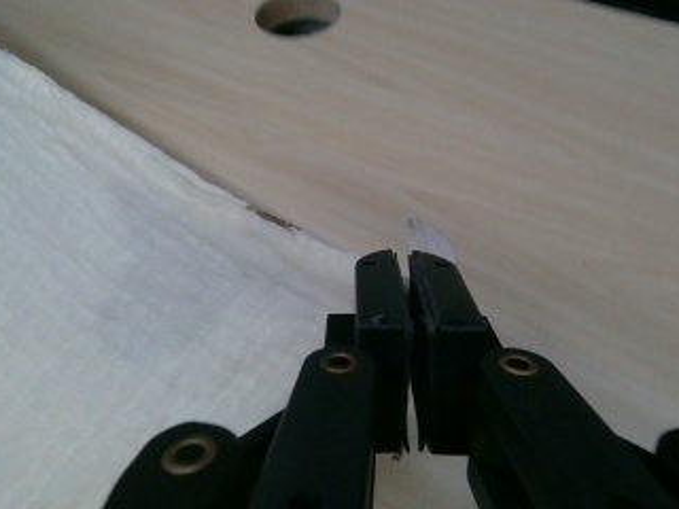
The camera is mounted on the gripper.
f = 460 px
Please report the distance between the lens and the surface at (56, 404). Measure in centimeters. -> About 16 centimeters.
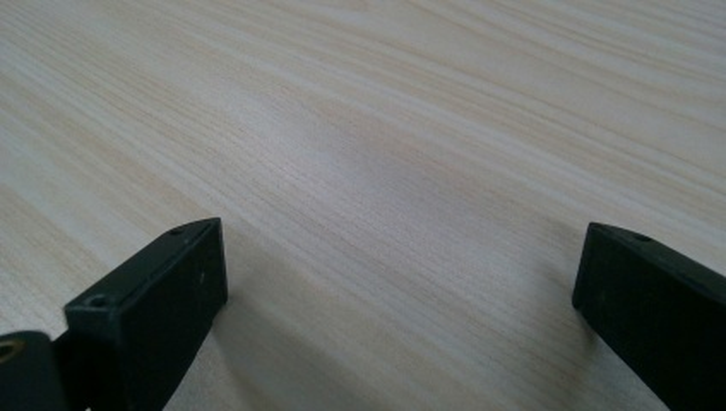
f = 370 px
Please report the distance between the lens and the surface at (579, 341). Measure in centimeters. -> About 9 centimeters.
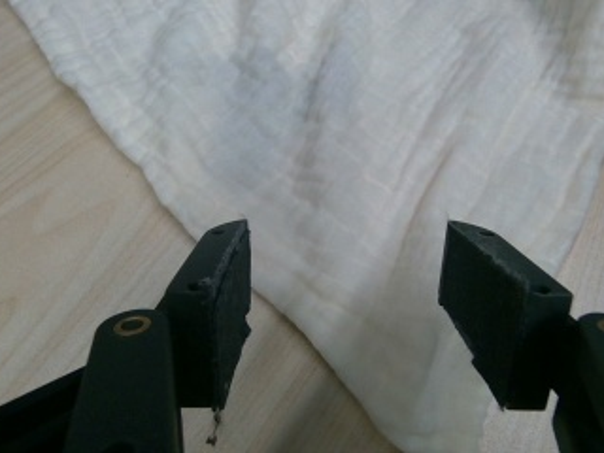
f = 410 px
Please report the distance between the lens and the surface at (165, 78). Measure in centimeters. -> About 17 centimeters.
